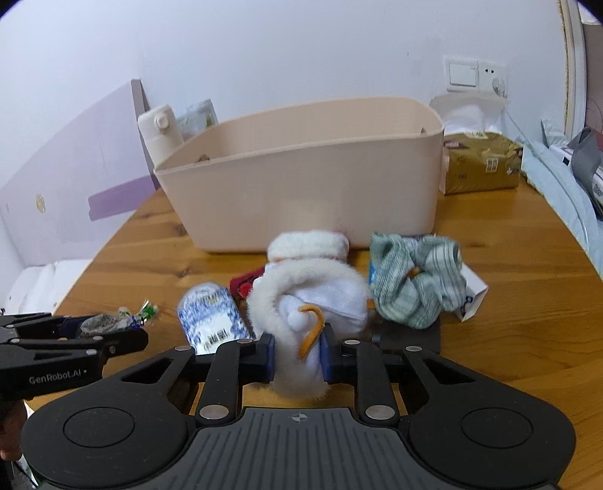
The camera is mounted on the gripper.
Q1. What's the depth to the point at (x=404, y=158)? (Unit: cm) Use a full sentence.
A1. The z-distance from the camera to the point at (x=404, y=158) is 19.1 centimeters.

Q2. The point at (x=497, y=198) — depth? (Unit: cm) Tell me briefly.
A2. The depth at the point at (x=497, y=198) is 29.8 centimeters.

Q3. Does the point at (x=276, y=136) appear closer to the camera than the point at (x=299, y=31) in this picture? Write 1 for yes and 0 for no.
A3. 1

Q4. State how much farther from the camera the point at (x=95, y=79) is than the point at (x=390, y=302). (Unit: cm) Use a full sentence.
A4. The additional distance from the camera to the point at (x=95, y=79), beyond the point at (x=390, y=302), is 39.5 centimeters.

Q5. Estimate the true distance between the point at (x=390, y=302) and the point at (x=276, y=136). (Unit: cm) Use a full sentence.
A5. A string stretched from the point at (x=390, y=302) to the point at (x=276, y=136) would measure 32.0 centimeters.

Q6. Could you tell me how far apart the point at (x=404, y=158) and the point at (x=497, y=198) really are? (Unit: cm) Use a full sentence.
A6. The distance separating the point at (x=404, y=158) and the point at (x=497, y=198) is roughly 21.3 centimeters.

